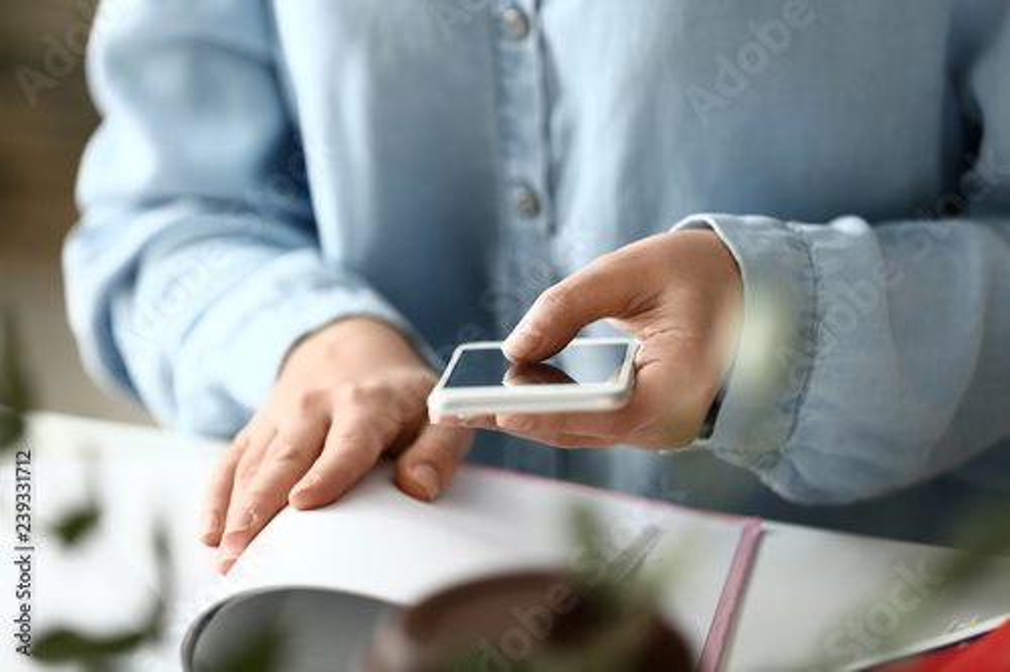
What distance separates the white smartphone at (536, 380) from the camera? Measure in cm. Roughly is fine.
52 centimetres.
